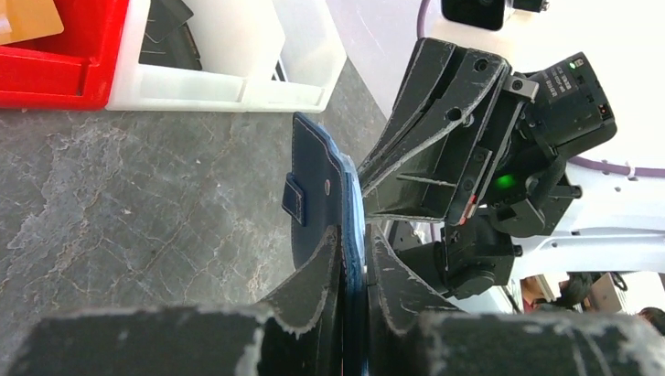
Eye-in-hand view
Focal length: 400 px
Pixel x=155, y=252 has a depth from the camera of 0.258 metres.
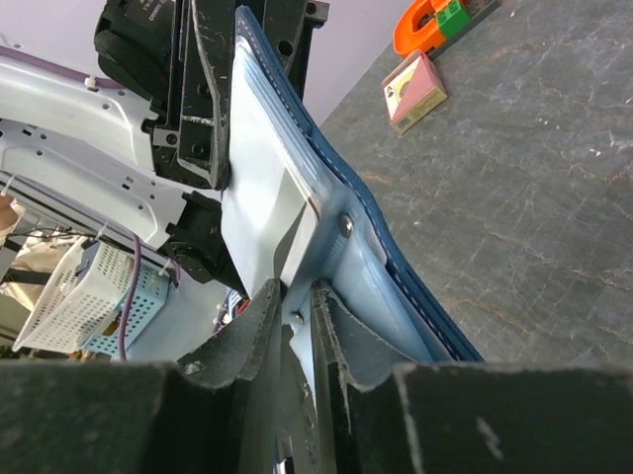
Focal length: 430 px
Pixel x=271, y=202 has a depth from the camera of 0.139 metres.
